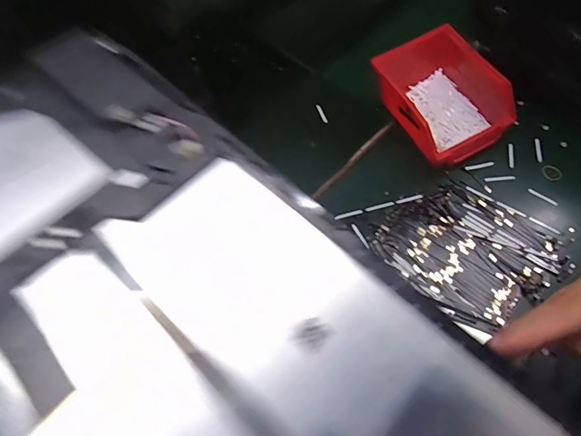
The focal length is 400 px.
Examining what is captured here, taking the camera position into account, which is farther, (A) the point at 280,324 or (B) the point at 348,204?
(B) the point at 348,204

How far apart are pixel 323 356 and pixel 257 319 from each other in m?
0.021

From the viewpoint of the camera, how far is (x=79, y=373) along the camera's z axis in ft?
0.340

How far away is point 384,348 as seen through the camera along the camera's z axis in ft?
0.372

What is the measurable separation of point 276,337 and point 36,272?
0.207ft

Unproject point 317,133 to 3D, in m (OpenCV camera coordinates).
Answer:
(0.037, -0.108, 0.508)

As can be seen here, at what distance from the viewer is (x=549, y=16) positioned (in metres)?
0.358

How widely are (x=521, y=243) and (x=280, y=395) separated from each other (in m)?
0.372

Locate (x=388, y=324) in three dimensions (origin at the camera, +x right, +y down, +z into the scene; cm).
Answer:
(2.9, 3.1, 11.6)

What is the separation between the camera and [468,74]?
0.447m

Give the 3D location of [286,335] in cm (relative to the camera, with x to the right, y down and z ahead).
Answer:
(-0.1, 3.2, 11.3)

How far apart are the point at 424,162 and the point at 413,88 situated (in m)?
0.116

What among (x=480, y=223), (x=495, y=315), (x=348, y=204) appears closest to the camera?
(x=495, y=315)

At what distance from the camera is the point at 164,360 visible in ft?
0.349

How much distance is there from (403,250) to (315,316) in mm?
320

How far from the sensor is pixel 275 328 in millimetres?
113

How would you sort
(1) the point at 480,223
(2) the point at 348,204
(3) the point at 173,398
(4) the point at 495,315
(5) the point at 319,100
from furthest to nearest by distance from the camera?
(5) the point at 319,100 → (2) the point at 348,204 → (1) the point at 480,223 → (4) the point at 495,315 → (3) the point at 173,398

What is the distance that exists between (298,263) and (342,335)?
0.025m

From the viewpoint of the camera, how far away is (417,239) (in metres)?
0.414

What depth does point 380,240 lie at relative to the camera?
1.398 feet

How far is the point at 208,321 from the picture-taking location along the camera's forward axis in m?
0.112

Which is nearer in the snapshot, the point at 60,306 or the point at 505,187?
the point at 60,306
